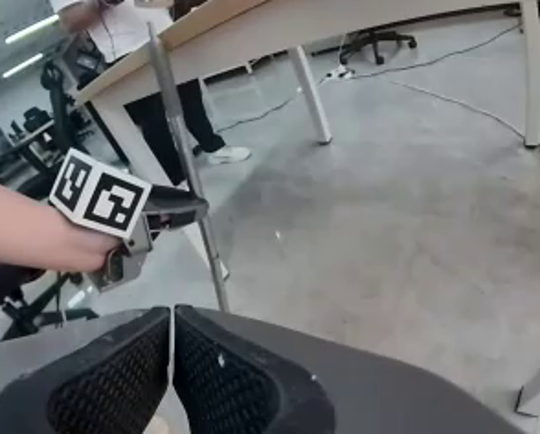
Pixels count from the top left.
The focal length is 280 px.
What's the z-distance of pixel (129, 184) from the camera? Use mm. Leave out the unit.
235

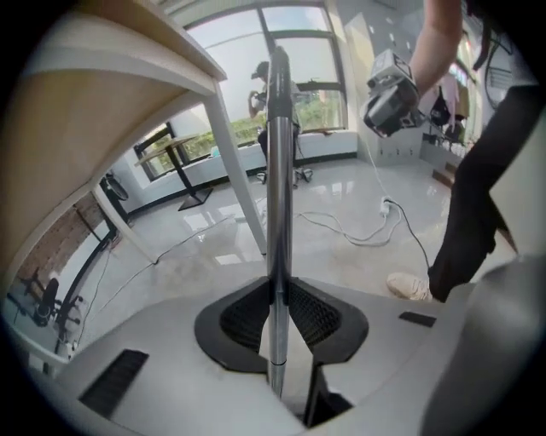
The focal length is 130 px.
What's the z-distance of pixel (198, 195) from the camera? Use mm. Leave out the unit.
1374

